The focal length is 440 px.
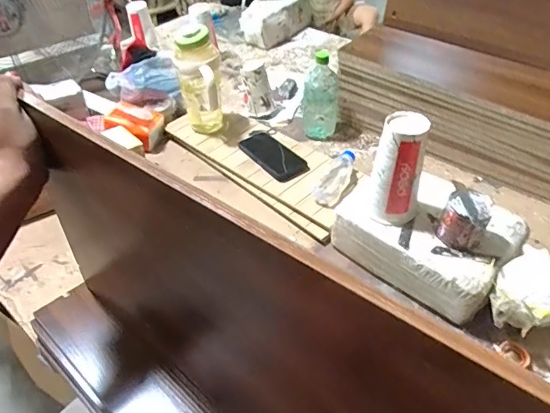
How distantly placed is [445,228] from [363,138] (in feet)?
1.487

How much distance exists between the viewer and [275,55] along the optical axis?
137.0 centimetres

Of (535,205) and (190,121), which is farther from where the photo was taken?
(190,121)

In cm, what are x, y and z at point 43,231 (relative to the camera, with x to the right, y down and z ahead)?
(-47.3, 5.2, 88.3)

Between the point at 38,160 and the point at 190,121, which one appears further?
the point at 190,121

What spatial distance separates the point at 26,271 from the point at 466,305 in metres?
0.746

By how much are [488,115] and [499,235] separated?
0.991 ft

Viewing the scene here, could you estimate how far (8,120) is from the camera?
1.377ft

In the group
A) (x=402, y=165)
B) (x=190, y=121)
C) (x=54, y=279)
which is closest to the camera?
(x=402, y=165)

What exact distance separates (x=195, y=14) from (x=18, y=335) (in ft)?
4.378

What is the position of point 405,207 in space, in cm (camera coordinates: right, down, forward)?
(20.6, 0.2, 70.9)

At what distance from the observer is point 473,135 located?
94.2 cm

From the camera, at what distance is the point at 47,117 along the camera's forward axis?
1.363 ft

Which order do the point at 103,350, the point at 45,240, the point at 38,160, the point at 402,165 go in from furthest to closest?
the point at 45,240 > the point at 402,165 > the point at 103,350 > the point at 38,160

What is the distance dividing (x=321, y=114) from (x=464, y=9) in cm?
39.1

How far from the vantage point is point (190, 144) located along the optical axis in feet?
3.579

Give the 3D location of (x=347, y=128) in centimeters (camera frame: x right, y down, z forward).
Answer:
(18.0, -19.5, 111.0)

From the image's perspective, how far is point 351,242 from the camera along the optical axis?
2.577 feet

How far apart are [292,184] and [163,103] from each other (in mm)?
418

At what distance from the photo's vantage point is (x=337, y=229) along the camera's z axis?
79.9cm

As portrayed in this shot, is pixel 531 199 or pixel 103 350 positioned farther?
pixel 531 199

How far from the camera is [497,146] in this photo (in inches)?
36.06

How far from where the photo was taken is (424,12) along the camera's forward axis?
1.066 m
